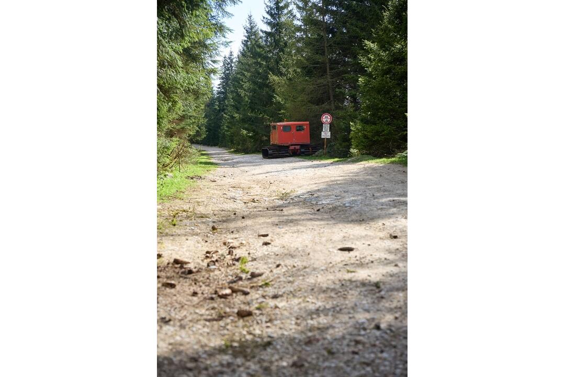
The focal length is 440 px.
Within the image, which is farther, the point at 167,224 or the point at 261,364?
the point at 167,224

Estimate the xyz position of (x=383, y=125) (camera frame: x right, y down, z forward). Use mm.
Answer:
(3531, -2180, 15273)

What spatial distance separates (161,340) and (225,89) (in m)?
43.4

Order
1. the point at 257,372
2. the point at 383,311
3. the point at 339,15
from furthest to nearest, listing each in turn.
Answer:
the point at 339,15 > the point at 383,311 > the point at 257,372

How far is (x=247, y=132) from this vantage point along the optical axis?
102 ft

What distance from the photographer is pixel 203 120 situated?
26.6 metres

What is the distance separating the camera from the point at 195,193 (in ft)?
29.3

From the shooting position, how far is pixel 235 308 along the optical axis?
3.30 metres

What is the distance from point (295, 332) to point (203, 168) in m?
13.0

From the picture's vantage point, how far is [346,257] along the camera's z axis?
4.23m

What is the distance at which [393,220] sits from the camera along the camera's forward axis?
5.62 metres

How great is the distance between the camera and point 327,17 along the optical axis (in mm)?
21969

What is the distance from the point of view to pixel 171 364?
259 cm

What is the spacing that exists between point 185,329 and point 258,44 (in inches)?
1136

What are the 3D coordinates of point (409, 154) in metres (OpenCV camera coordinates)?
(1.34, -0.36, 4.61)

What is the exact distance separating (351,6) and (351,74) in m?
3.14

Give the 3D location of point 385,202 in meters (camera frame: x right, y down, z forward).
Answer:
(1.63, 0.23, 6.93)

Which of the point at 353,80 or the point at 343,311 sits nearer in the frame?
the point at 343,311

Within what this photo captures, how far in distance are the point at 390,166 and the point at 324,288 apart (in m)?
9.70

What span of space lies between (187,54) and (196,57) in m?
0.72

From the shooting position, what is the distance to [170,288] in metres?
3.64

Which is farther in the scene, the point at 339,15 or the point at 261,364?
the point at 339,15

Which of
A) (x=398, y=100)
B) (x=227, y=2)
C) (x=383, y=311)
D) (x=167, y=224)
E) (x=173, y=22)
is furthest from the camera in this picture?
(x=398, y=100)
